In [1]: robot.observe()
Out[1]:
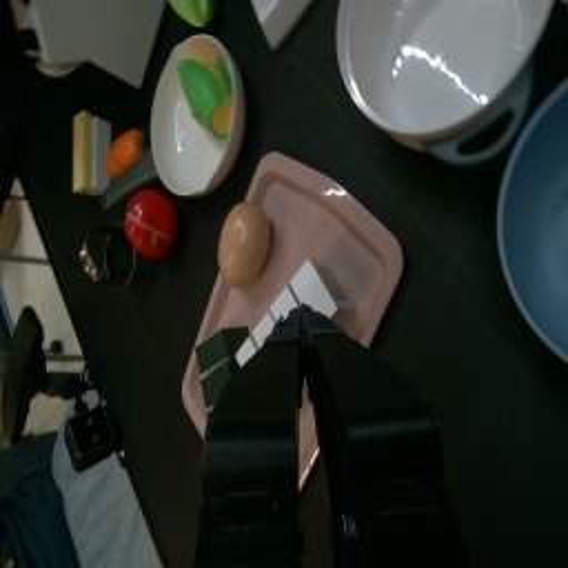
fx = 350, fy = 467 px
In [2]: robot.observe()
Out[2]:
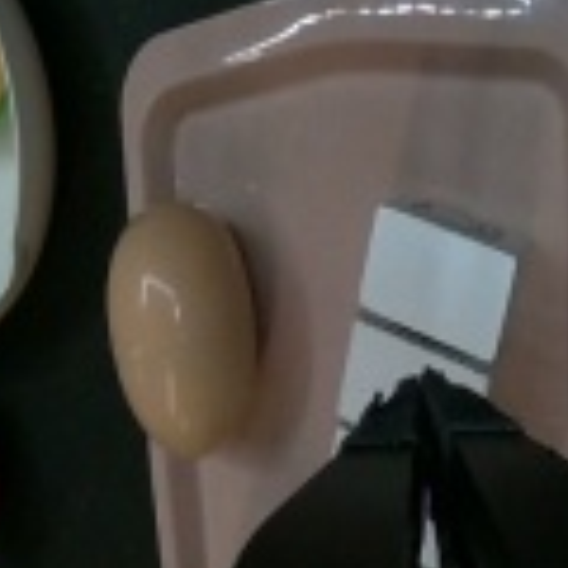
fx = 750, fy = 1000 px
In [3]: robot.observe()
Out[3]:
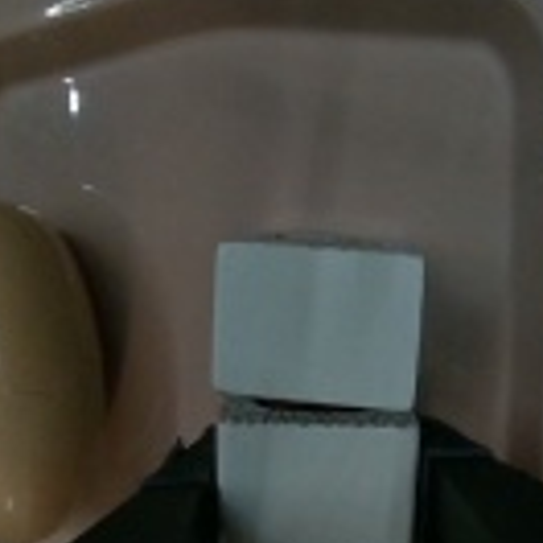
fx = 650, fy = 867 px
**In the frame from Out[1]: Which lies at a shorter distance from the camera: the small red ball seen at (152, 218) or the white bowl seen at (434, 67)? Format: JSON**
{"answer": "white bowl"}

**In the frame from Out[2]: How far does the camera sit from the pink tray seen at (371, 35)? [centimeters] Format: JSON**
{"answer_cm": 21.7}

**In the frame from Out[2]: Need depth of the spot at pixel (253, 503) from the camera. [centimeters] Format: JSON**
{"answer_cm": 26.4}

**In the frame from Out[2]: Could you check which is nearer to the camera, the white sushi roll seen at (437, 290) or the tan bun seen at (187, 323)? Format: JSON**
{"answer": "white sushi roll"}

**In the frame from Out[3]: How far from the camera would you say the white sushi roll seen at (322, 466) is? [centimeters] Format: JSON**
{"answer_cm": 11.1}

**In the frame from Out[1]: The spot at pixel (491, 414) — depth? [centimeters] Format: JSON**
{"answer_cm": 22.3}

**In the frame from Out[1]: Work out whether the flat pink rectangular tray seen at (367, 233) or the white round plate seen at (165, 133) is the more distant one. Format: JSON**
{"answer": "white round plate"}

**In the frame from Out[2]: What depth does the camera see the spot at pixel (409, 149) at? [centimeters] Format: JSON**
{"answer_cm": 22.4}

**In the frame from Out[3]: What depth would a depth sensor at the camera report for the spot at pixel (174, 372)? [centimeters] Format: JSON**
{"answer_cm": 16.9}

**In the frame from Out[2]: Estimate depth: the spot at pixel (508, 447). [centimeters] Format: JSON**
{"answer_cm": 10.5}

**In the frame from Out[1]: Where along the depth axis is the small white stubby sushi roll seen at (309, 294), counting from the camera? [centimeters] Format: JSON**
{"answer_cm": 26.2}

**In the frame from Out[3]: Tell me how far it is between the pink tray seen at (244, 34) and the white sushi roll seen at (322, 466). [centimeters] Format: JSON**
{"answer_cm": 8.0}

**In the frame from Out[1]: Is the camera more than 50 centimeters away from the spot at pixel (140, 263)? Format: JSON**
{"answer": false}

